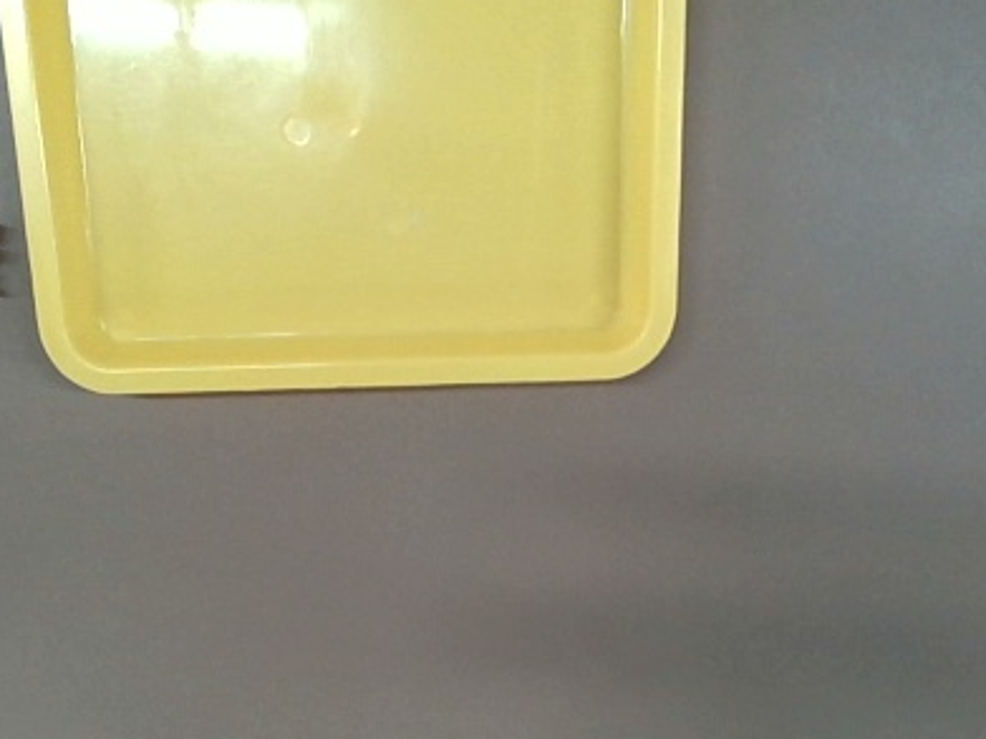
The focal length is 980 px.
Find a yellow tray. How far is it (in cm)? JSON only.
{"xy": [346, 99], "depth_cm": 50.9}
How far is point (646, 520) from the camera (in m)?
0.567
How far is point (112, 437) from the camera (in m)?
0.554
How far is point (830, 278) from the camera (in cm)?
53.3
